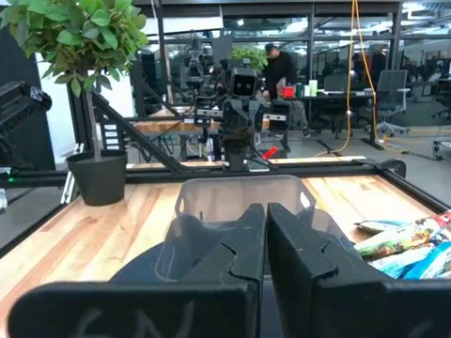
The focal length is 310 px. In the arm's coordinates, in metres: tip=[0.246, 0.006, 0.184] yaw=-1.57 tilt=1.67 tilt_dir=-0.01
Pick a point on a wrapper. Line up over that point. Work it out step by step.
Wrapper: at (396, 239)
Spot straight below the gripper: below the picture
Offset right in the picture ≈ 0.188 m
Offset up in the picture ≈ 0.268 m
Picture right, in the arm's axes = (cos(yaw), sin(yaw)) = (cos(-1.57), sin(-1.57)) = (0.001, -1.000)
Picture up, in the arm's axes = (-sin(yaw), cos(yaw)) = (1.000, 0.001)
Move = offset right * picture right + offset up * picture up = 0.188 * (0.001, -1.000) + 0.268 * (1.000, 0.001) = (0.268, -0.188) m
Target = tip + move = (0.246, 0.006) + (0.268, -0.188) = (0.514, -0.182) m
Length of the move = sqrt(0.268^2 + (-0.188)^2) = 0.327 m
Lined up before moving (within 0.02 m)? 0.327 >= 0.02, so no
